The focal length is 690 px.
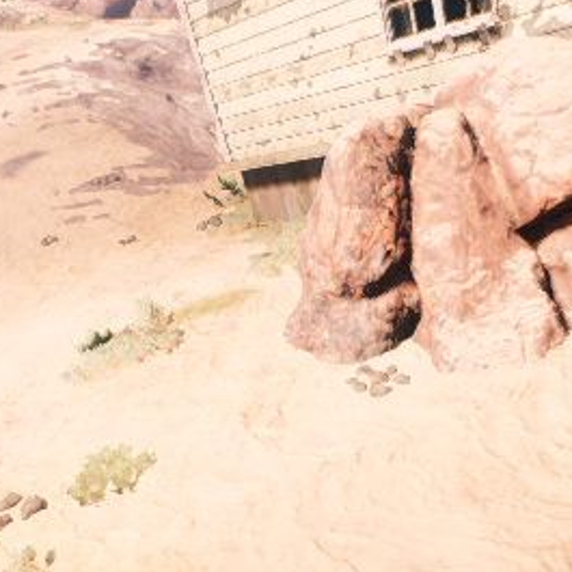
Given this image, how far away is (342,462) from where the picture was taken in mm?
4033

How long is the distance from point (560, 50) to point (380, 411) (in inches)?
122

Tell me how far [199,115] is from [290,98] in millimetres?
13338

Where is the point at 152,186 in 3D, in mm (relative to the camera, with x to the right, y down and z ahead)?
(-3026, -2042, 16412)

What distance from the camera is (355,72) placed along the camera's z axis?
910 centimetres

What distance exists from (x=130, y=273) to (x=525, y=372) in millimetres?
7737

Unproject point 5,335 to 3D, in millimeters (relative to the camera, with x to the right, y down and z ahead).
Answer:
(-3878, 751, 9572)

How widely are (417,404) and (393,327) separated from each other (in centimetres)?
106

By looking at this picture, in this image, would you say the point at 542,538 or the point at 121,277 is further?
the point at 121,277

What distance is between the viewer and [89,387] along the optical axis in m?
6.65

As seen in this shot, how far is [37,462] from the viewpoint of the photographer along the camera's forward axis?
5317mm

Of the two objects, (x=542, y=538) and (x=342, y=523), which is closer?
(x=542, y=538)

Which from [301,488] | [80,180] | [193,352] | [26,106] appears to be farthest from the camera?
[26,106]

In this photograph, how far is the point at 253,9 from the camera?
9.83 metres

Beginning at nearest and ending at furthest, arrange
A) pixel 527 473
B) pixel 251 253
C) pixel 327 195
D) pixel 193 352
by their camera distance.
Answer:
1. pixel 527 473
2. pixel 327 195
3. pixel 193 352
4. pixel 251 253

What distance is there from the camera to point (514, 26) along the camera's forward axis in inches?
299

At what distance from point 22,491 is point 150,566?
70.2 inches

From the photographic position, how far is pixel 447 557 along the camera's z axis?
3.00 meters

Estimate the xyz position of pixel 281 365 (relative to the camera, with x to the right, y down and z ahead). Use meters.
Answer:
(-0.04, 0.70, 5.76)

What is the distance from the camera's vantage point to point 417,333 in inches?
212

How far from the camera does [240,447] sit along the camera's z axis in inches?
181

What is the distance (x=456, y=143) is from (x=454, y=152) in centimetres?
6

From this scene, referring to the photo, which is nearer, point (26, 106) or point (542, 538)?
point (542, 538)
